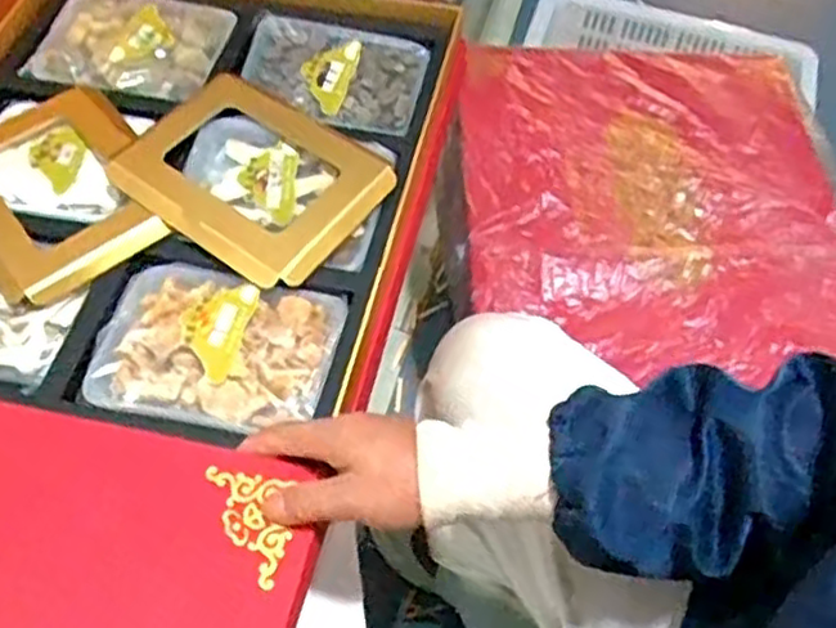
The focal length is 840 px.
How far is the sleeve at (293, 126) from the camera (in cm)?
68.9
